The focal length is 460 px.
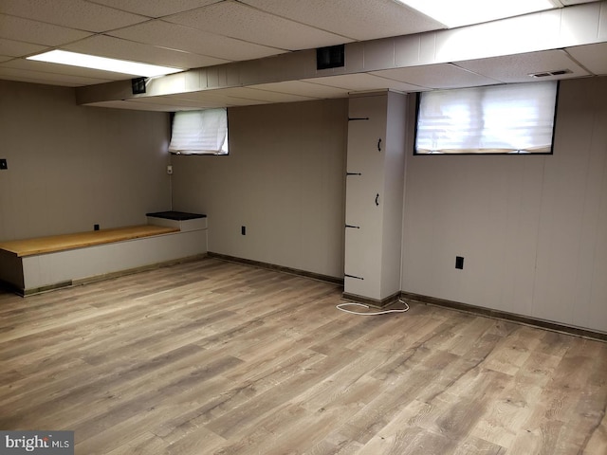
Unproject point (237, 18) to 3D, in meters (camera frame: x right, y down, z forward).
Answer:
(-0.35, -1.11, 2.45)

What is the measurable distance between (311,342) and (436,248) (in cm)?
162

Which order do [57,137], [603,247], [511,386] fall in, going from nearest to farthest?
[511,386] < [603,247] < [57,137]

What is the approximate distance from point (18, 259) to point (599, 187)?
528 centimetres

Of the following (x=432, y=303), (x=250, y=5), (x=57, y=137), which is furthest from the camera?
(x=57, y=137)

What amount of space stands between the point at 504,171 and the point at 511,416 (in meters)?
2.12

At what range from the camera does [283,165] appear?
216 inches

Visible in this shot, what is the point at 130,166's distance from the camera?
6273mm

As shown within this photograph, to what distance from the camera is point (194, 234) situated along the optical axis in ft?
20.8

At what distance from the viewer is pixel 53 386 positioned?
9.44ft

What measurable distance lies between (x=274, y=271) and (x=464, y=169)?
103 inches

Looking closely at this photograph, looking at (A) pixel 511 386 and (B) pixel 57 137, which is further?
(B) pixel 57 137

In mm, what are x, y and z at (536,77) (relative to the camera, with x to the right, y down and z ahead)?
(1654, -1068, 3287)

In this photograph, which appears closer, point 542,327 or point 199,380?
point 199,380

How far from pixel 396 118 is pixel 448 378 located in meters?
2.35

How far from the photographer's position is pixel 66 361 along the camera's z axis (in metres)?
3.23

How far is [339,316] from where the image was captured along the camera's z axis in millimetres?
4203

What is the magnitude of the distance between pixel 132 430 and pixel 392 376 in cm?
162

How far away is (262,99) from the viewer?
4785mm

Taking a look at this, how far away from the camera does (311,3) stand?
2207mm

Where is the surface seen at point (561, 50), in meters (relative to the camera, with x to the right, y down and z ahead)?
(1.39, -0.96, 2.50)

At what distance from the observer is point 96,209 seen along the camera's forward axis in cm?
599

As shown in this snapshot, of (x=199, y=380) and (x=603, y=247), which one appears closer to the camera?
(x=199, y=380)
